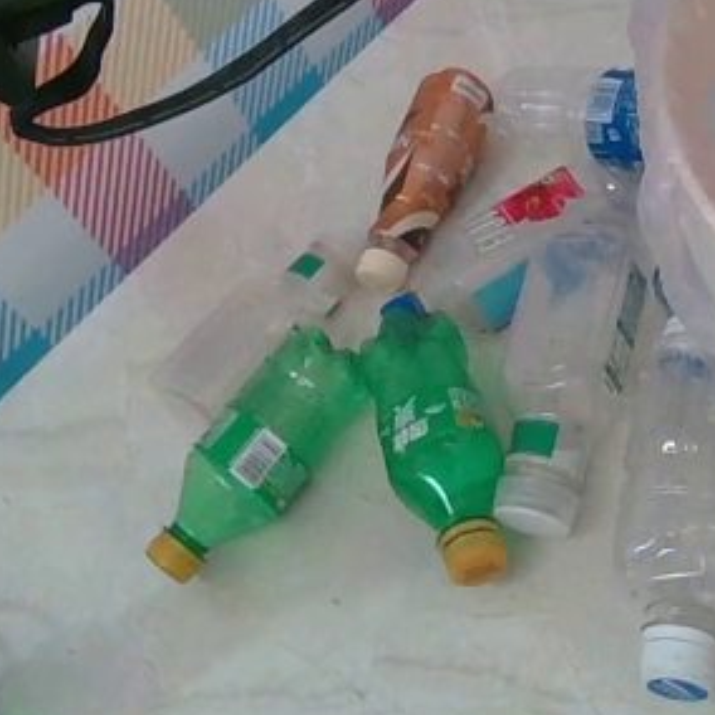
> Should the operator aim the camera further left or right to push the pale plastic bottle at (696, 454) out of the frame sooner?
Left.
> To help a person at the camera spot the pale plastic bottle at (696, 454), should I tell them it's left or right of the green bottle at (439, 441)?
Right.
